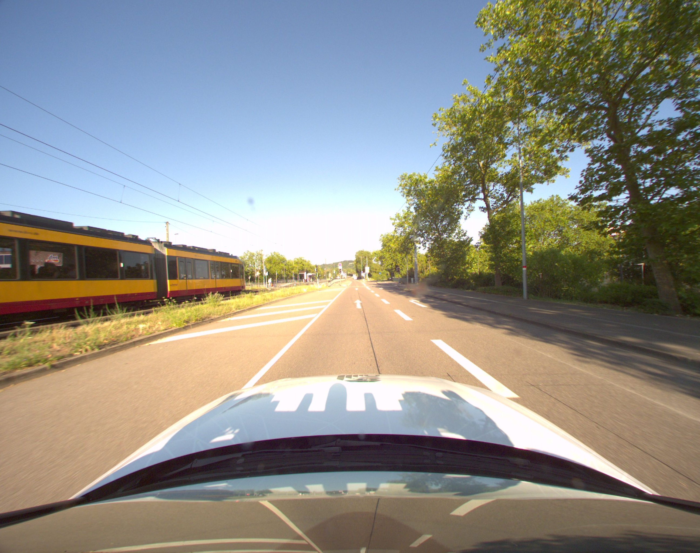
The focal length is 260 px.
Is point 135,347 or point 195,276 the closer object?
point 135,347

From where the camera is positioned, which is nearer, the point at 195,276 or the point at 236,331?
the point at 236,331

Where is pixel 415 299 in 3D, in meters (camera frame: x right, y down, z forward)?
(4.02, 1.58, 17.47)

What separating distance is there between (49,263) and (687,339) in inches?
709

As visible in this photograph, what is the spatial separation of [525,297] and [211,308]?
1529 cm

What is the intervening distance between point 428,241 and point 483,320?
75.2ft

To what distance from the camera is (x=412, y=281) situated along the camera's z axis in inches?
1751

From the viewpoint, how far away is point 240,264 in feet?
82.1

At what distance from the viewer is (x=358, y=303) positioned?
15.1 meters

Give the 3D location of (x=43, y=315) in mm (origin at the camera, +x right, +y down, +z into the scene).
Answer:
(-11325, 1454, 9511)

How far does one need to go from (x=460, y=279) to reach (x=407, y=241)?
21.3 feet

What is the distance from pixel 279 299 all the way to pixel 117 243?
8.27 m

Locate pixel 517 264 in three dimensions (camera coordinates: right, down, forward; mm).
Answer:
(10666, -678, 17215)

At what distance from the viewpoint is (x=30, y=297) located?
874 centimetres

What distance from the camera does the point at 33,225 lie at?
29.8 ft

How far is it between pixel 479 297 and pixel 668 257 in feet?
25.4

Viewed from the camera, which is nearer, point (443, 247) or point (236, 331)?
point (236, 331)

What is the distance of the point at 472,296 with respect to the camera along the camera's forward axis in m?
15.9

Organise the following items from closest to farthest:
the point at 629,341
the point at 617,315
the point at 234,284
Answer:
the point at 629,341 < the point at 617,315 < the point at 234,284

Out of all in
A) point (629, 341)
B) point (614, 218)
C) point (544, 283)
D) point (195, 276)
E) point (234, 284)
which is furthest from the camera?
point (234, 284)

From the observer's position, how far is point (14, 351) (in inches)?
189

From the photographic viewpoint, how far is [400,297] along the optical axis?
19.0m

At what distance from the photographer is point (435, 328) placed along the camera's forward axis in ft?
24.7
